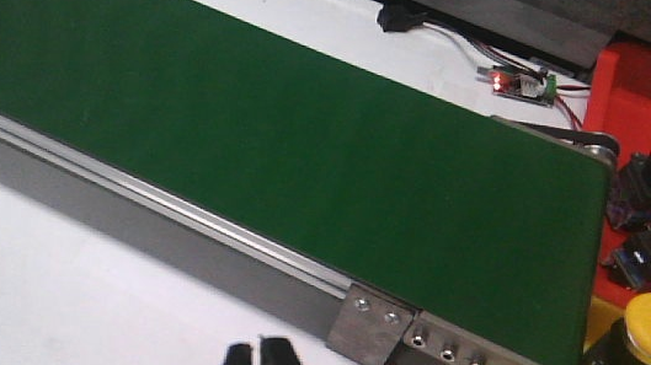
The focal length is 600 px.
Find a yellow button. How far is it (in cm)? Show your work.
Pixel: (639, 310)
Opposite edges: (638, 296), (638, 350)
Size in pixels = 350 − 296 = 54 px
Actual size ≈ 2.7 cm
Distance = focal length × actual size / size in pixels = 600 × 2.7 / 54 = 30.0 cm
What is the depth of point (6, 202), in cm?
38.1
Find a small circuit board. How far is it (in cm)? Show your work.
Pixel: (516, 84)
Opposite edges: (513, 98), (520, 68)
Size in pixels = √((520 − 513)² + (98 − 68)²) = 31 px
Actual size ≈ 2.6 cm
Distance = focal length × actual size / size in pixels = 600 × 2.6 / 31 = 50.3 cm
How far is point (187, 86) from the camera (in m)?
0.360
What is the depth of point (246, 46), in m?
0.386
